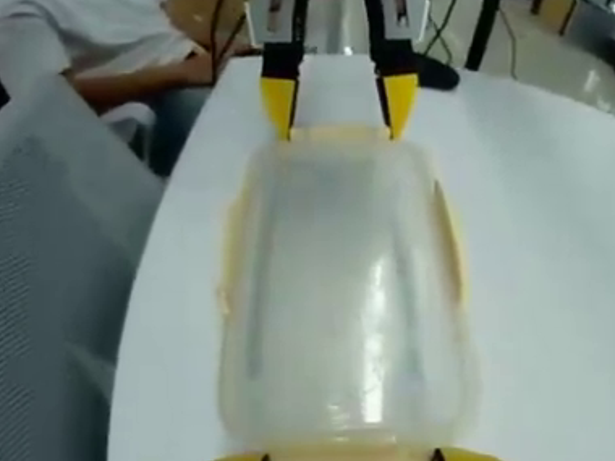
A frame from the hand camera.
**Question:** Could you tell me how far apart the point at (146, 70) and the container at (343, 296) really are?
**Answer:** approximately 71.2 centimetres

**Question:** Are the camera and the point at (508, 112) separated by more than 90 centimetres?
**Answer:** no

**Question:** What depth does the camera see the container at (343, 296) at?
**Answer:** approximately 18.7 centimetres

**Question:** is the point at (513, 126) closer than 30 centimetres to the camera
**Answer:** no

**Question:** Give me the range from the camera to the point at (178, 230).
**Answer:** approximately 27.9 centimetres

**Question:** is the point at (364, 109) closer than 70 centimetres to the camera
**Answer:** yes

**Question:** Measure how far the point at (109, 99) and the point at (513, 126) are from each other.
**Answer:** approximately 72.6 centimetres

**Question:** 200 centimetres: is the point at (146, 70) farther than that from the camera?
**Answer:** no

